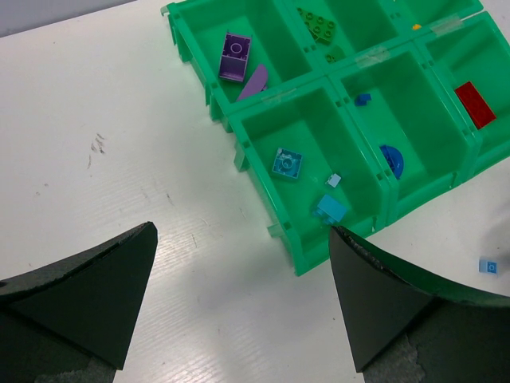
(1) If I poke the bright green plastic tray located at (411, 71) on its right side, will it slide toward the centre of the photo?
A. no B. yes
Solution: B
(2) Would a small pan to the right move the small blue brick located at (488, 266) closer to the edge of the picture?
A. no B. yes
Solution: A
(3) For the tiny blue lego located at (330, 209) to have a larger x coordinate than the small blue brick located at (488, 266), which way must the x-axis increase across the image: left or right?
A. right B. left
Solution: B
